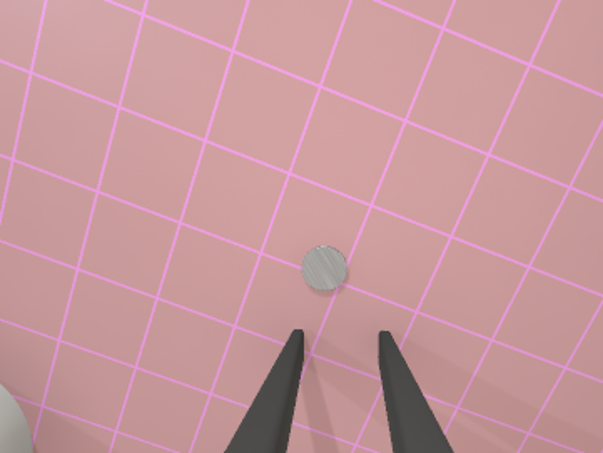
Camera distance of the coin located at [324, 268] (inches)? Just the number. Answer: 5.7
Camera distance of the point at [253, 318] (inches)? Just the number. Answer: 6.1
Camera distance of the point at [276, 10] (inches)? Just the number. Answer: 5.2
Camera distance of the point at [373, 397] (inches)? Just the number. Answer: 6.1
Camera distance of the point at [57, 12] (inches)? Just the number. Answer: 5.6
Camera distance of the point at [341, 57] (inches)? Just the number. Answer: 5.1
